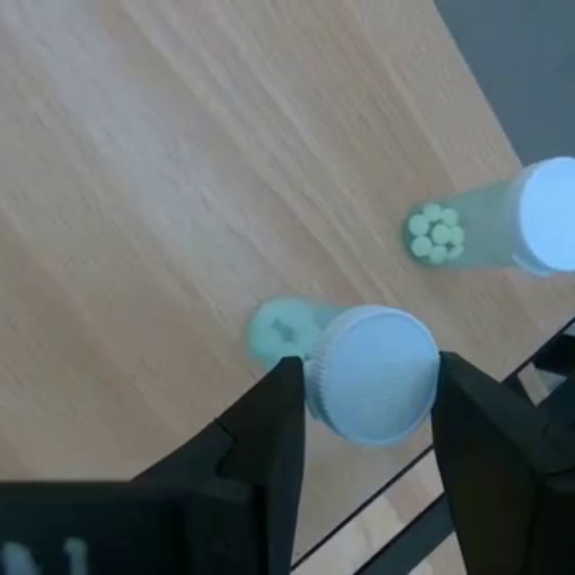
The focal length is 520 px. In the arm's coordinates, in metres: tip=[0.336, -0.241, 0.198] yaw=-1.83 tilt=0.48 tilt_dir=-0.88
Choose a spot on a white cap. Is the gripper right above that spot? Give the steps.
White cap: at (374, 364)
Where the gripper would land: (361, 378)
Offset right in the picture ~ -0.001 m
Offset up in the picture ~ 0.005 m
Picture right, in the arm's axes = (cos(yaw), sin(yaw)) = (cos(-1.83), sin(-1.83)) = (-0.256, -0.967)
Picture up, in the arm's axes = (-sin(yaw), cos(yaw)) = (0.967, -0.256)
Move = offset right * picture right + offset up * picture up = -0.001 * (-0.256, -0.967) + 0.005 * (0.967, -0.256) = (0.005, 0.000) m
Goal = tip + move = (0.336, -0.241) + (0.005, 0.000) = (0.341, -0.241) m
Distance to move = sqrt(0.005**2 + 0.000**2) = 0.005 m
Lined up (within 0.02 m)? 0.005 < 0.02, so yes
